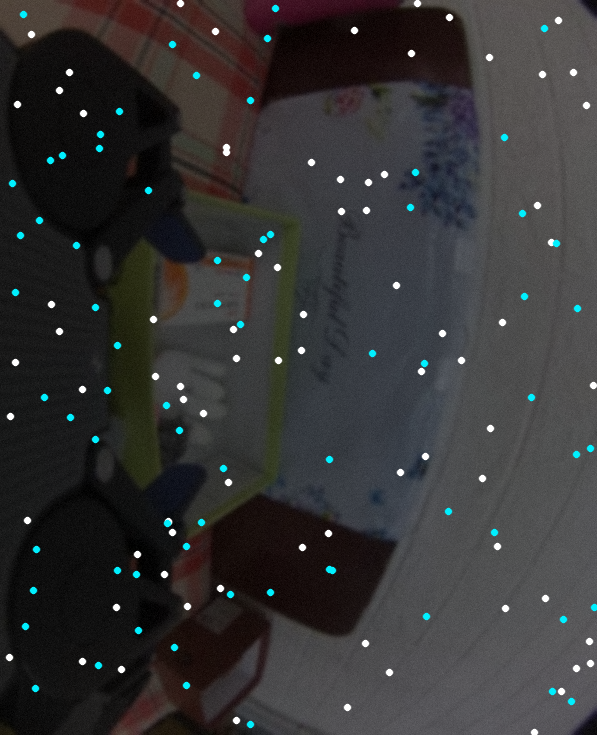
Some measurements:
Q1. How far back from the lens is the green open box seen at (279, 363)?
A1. In camera coordinates, the green open box seen at (279, 363) has a depth of 34.2 centimeters.

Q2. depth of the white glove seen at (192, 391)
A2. The distance between the camera and the white glove seen at (192, 391) comes out to 34.9 centimeters.

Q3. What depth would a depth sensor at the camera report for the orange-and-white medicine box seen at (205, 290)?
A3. The distance between the camera and the orange-and-white medicine box seen at (205, 290) comes out to 29.0 centimeters.

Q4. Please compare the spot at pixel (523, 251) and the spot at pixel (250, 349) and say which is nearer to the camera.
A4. In this photo, of the spot at pixel (523, 251) and the spot at pixel (250, 349), the one closer to the camera is the spot at pixel (523, 251).

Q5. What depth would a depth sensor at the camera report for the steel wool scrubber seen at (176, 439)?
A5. From the lens, the steel wool scrubber seen at (176, 439) is about 31.7 centimeters away.

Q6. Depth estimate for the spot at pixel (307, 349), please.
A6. The distance from the camera to the spot at pixel (307, 349) is 34.5 centimeters.

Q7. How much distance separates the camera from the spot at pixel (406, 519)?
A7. The depth of the spot at pixel (406, 519) is 31.5 centimeters.

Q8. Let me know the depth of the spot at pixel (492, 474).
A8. The range from the camera to the spot at pixel (492, 474) is 28.0 centimeters.

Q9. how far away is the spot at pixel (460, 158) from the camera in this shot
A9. Measured from the camera, the spot at pixel (460, 158) is 24.4 centimeters away.

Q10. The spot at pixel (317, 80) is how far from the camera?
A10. Measured from the camera, the spot at pixel (317, 80) is 30.0 centimeters away.

